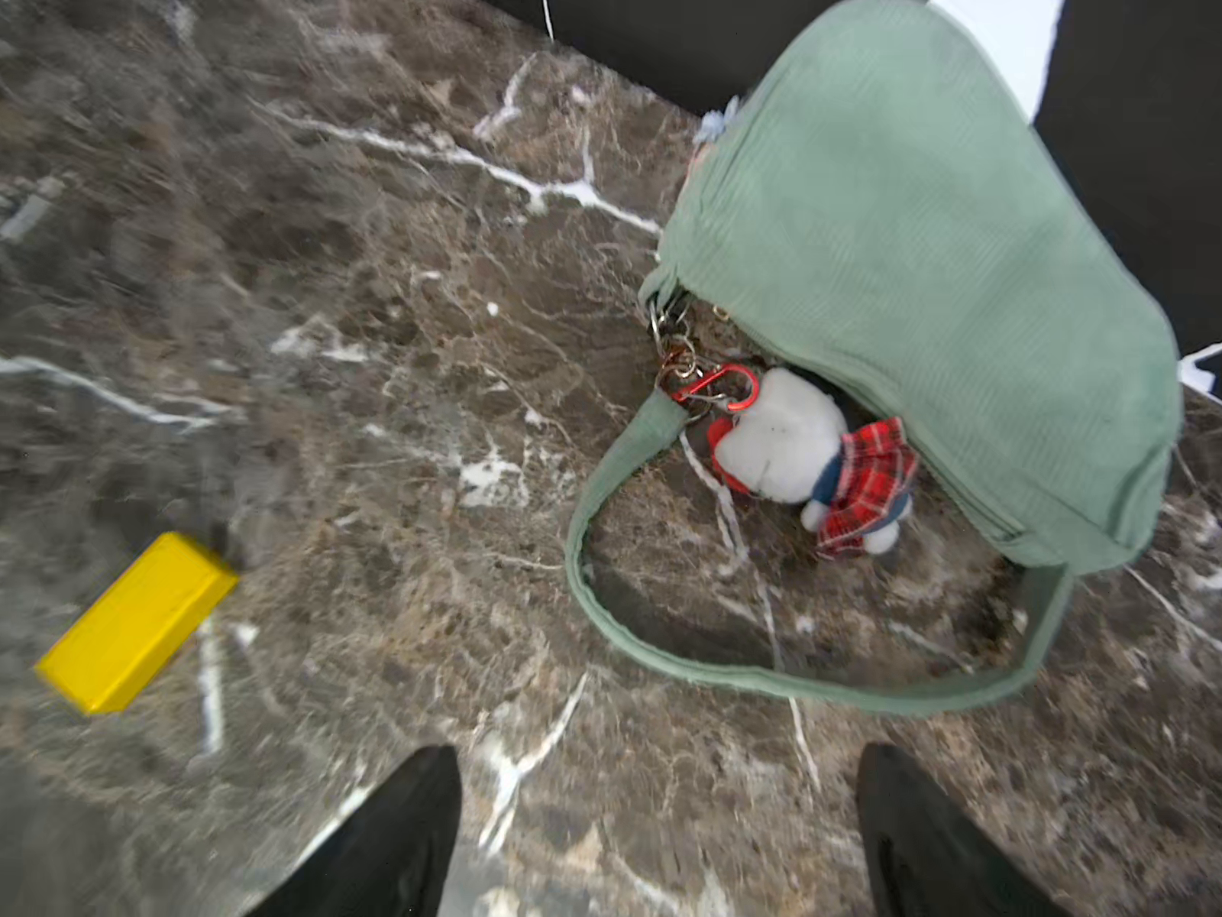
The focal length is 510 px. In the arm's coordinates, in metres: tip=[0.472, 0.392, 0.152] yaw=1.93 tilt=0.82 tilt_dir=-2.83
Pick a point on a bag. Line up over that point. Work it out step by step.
Bag: at (880, 224)
Spot straight below the gripper: (635, 715)
Gap right in the image ≈ 0.094 m
Gap up in the image ≈ 0.177 m
Image right, in the arm's axes = (cos(yaw), sin(yaw)) = (cos(1.93), sin(1.93)) = (-0.352, 0.936)
Image up, in the arm's axes = (-sin(yaw), cos(yaw)) = (-0.936, -0.352)
Move = gap right × image right + gap up × image up = 0.094 × (-0.352, 0.936) + 0.177 × (-0.936, -0.352) = (-0.199, 0.026) m
New position = tip + move = (0.472, 0.392) + (-0.199, 0.026) = (0.273, 0.418) m
Length of the move = √((-0.199)² + 0.026²) = 0.201 m
Lined up already (within 0.02 m)? 0.201 ≥ 0.02, so no
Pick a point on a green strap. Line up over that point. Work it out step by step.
Green strap: at (956, 692)
Spot straight below the gripper: (635, 715)
Gap right in the image ≈ 0.137 m
Gap up in the image ≈ 0.010 m
Image right, in the arm's axes = (cos(yaw), sin(yaw)) = (cos(1.93), sin(1.93)) = (-0.352, 0.936)
Image up, in the arm's axes = (-sin(yaw), cos(yaw)) = (-0.936, -0.352)
Move = gap right × image right + gap up × image up = 0.137 × (-0.352, 0.936) + 0.010 × (-0.936, -0.352) = (-0.058, 0.125) m
New position = tip + move = (0.472, 0.392) + (-0.058, 0.125) = (0.414, 0.517) m
Length of the move = √((-0.058)² + 0.125²) = 0.138 m
Lined up already (within 0.02 m)? 0.138 ≥ 0.02, so no
